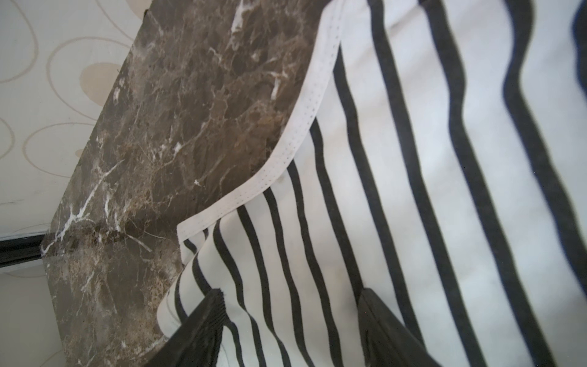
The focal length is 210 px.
how far to strafe and how far to raise or lower to aim at the striped cloth at <416, 193>
Report lengths in meters.
Right: 0.050 m / up: 0.048 m.
Depth of the striped cloth at <416, 193> from the viewer? Report lengths in meters.
0.081 m.
